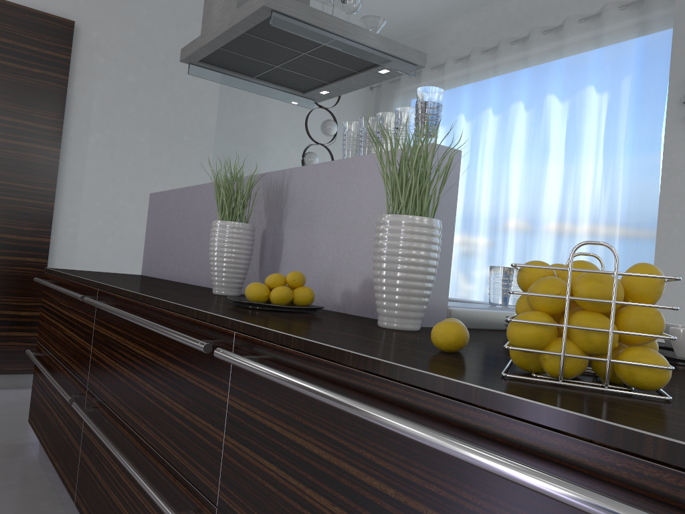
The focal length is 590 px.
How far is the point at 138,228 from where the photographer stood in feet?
14.4

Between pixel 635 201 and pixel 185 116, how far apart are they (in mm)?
3314

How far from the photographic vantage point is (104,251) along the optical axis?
425 centimetres

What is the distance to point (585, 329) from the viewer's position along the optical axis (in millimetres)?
700

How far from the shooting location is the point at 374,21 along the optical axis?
118 inches

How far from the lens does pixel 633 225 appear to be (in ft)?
13.2

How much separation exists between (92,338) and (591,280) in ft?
5.85

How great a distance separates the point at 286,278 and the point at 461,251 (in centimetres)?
393

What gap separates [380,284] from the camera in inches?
50.6

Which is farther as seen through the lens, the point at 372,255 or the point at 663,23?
the point at 663,23

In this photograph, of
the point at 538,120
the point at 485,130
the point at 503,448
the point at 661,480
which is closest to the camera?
the point at 661,480

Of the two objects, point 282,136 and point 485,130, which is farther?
point 282,136

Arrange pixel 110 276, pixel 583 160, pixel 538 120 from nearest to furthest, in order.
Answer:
pixel 110 276
pixel 583 160
pixel 538 120

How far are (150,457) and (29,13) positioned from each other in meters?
3.55

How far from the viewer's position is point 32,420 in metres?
2.83

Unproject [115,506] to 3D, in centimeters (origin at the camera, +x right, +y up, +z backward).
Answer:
(-63, -70, -166)

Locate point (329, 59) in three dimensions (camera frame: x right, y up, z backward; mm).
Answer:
(-66, 1001, -3015)

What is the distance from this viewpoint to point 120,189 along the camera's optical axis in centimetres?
430

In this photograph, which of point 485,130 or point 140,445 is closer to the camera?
point 140,445

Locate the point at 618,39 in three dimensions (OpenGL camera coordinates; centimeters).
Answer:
(199, 156, -427)

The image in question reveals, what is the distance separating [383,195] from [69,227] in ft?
10.6

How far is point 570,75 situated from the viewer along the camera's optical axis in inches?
179

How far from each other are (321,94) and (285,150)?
2536 mm
